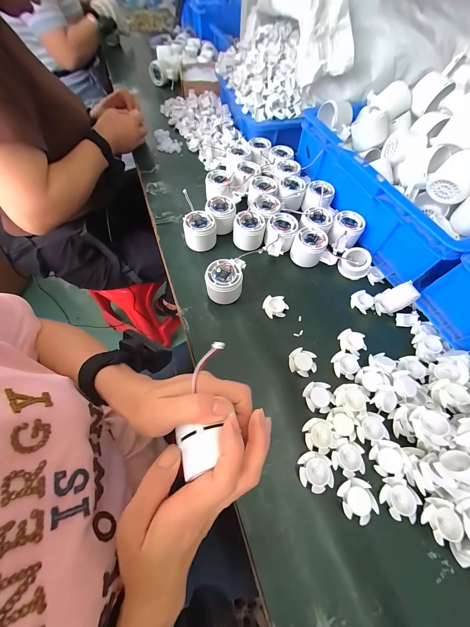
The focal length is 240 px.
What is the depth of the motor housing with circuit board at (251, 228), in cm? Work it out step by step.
Edges: (248, 210), (248, 251)
Real span ≈ 7.9 cm
Apparent span = 251 - 210 = 41 px
Distance = focal length * real span / apparent span = 240 * 7.9 / 41 = 46.2 cm
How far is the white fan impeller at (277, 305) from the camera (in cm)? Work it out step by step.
Edges: (262, 307), (288, 307)
Real span ≈ 4.5 cm
Apparent span = 288 - 262 = 26 px
Distance = focal length * real span / apparent span = 240 * 4.5 / 26 = 41.5 cm
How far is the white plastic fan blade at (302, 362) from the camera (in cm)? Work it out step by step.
Edges: (302, 347), (302, 377)
Real span ≈ 4.4 cm
Apparent span = 377 - 347 = 30 px
Distance = focal length * real span / apparent span = 240 * 4.4 / 30 = 35.2 cm
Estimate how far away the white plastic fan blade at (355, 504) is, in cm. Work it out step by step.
Edges: (347, 479), (365, 525)
Real span ≈ 5.7 cm
Apparent span = sqrt((365 - 347)^2 + (525 - 479)^2) = 49 px
Distance = focal length * real span / apparent span = 240 * 5.7 / 49 = 27.9 cm
